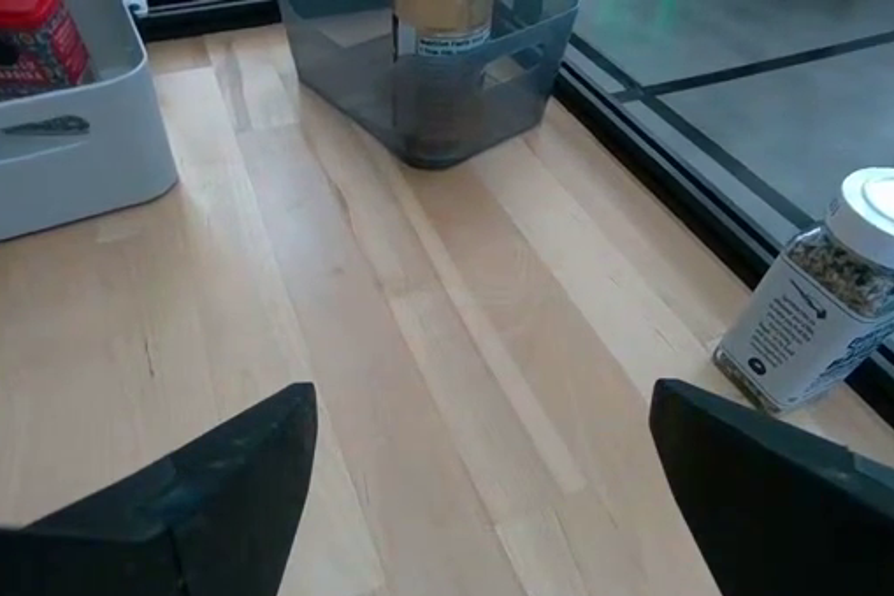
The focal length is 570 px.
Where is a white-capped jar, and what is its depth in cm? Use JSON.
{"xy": [857, 271], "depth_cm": 20.9}
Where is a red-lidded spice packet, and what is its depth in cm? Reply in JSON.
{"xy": [53, 32], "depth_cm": 34.2}
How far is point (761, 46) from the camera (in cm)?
248.6
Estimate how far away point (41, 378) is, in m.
0.273
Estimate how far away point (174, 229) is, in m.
0.342
